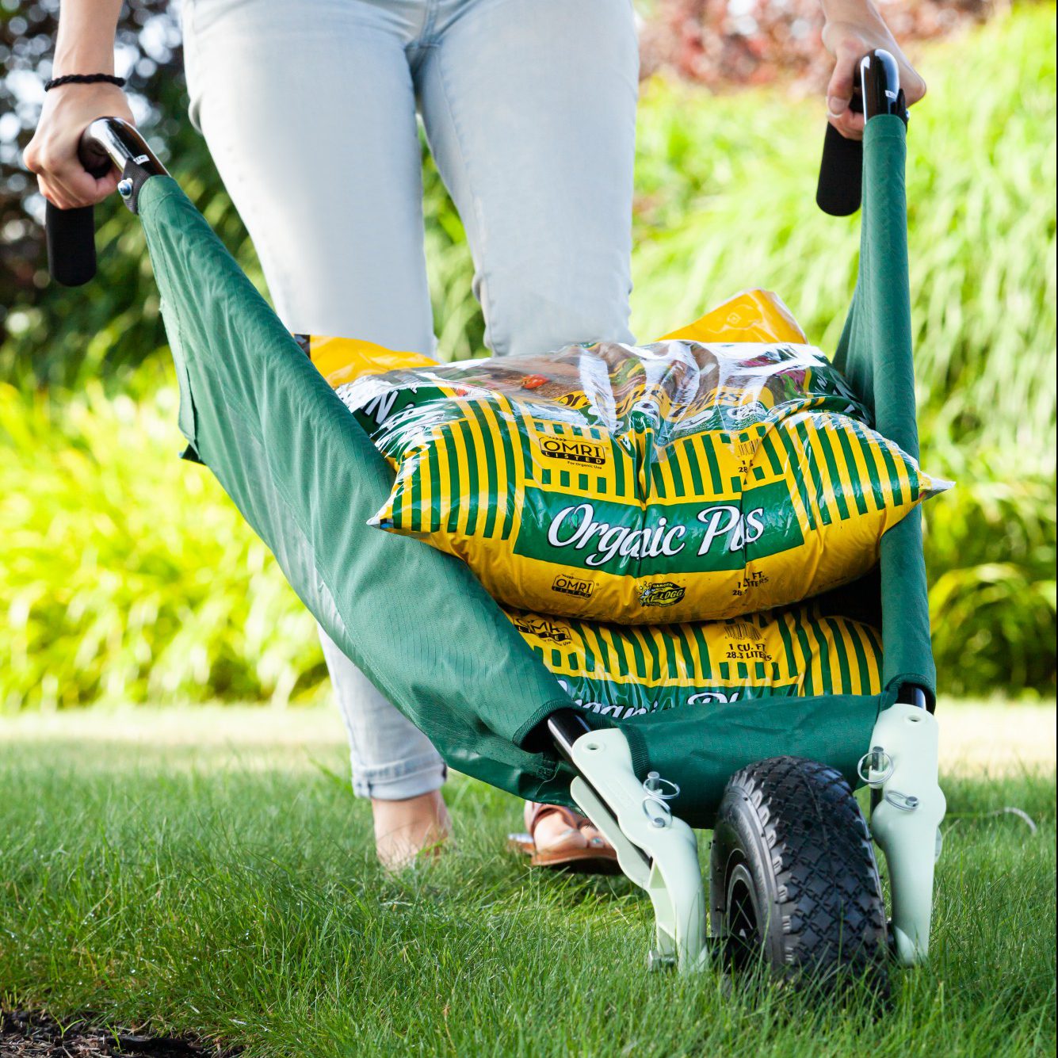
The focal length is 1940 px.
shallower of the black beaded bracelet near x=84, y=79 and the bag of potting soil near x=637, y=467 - The bag of potting soil
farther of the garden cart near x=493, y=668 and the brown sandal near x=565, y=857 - The brown sandal
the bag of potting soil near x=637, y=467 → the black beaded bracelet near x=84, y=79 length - 0.61 m
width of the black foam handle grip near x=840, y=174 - 0.04 m
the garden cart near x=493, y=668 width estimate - 0.72 m
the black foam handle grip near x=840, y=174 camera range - 1.68 m
